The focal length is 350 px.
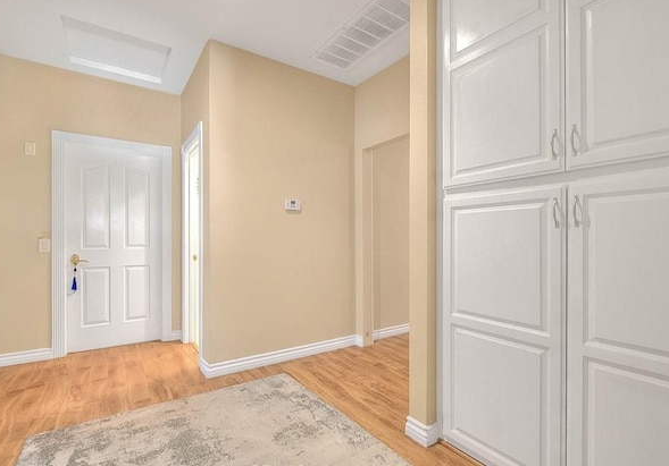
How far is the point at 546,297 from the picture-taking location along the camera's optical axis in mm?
1447

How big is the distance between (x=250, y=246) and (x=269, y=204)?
16.6 inches

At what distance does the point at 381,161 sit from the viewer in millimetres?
3800

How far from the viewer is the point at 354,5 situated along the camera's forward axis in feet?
7.91

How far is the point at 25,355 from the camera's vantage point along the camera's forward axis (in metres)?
3.13

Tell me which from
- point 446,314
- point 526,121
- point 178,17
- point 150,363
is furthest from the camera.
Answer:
point 150,363

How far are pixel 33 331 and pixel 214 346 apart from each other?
5.85ft

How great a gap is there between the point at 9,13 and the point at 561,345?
401 cm

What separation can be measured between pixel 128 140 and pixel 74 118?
478 millimetres

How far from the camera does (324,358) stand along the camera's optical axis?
10.7 ft

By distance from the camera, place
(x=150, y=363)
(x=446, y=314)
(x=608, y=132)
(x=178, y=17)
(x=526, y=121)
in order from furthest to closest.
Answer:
(x=150, y=363) → (x=178, y=17) → (x=446, y=314) → (x=526, y=121) → (x=608, y=132)

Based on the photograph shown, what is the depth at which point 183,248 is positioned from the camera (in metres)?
3.76

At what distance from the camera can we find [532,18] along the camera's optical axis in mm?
1476

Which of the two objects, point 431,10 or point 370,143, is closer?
point 431,10

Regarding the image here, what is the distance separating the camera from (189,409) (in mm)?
2277

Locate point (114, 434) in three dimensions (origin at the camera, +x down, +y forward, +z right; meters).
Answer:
(1.15, 1.99, -1.26)

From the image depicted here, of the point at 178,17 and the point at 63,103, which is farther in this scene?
the point at 63,103

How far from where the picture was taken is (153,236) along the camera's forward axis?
149 inches

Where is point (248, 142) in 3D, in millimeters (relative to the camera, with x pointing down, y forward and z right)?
(-799, 3023, -758)

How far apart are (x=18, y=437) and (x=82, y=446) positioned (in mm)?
447

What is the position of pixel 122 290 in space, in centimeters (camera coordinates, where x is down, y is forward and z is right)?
(60, 362, -222)

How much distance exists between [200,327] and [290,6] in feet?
8.65
